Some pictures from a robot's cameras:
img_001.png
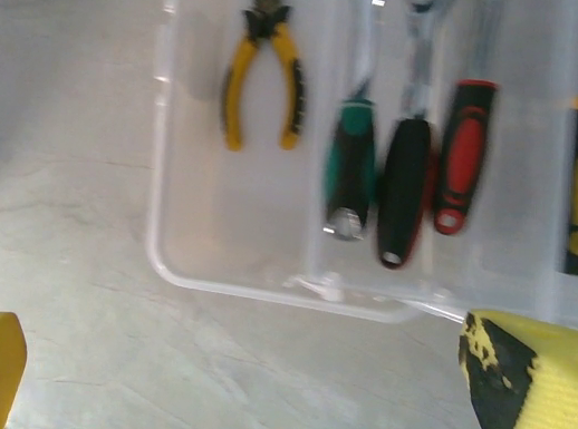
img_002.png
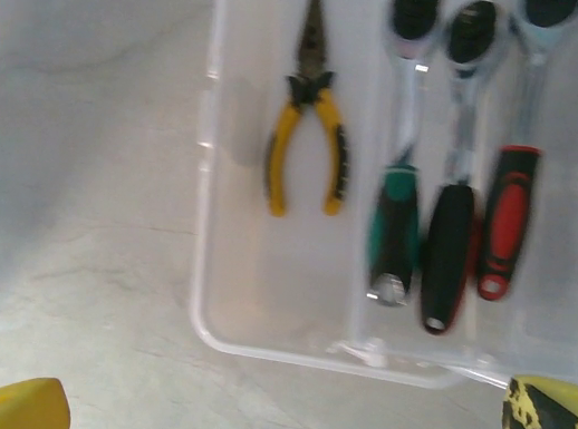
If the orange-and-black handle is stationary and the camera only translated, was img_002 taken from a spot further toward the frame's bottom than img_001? no
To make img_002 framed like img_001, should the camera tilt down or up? down
